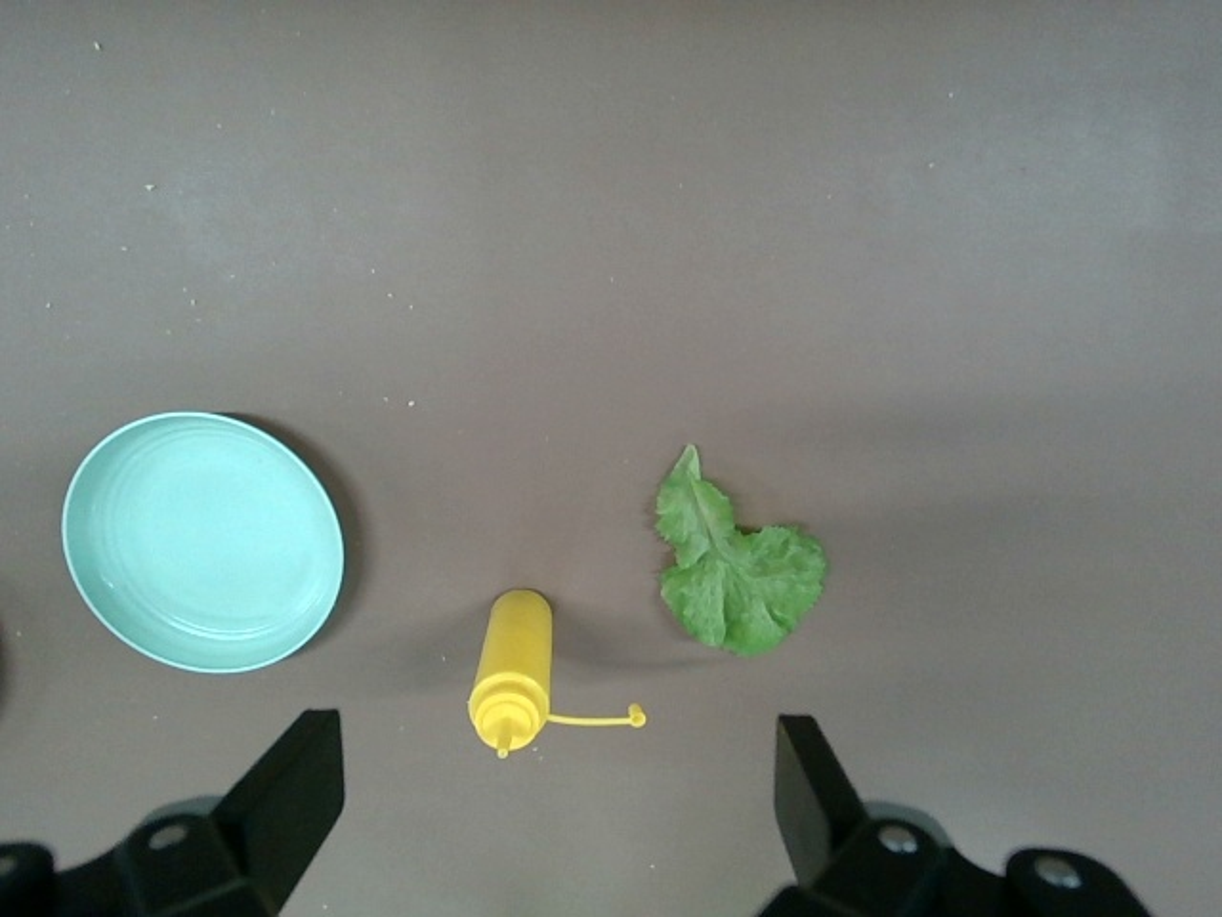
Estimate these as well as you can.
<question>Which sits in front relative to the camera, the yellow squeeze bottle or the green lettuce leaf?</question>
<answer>Weighing the yellow squeeze bottle against the green lettuce leaf for camera distance, the nearer is the yellow squeeze bottle.</answer>
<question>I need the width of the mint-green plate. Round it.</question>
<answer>Measured across, the mint-green plate comes to 0.20 m.</answer>
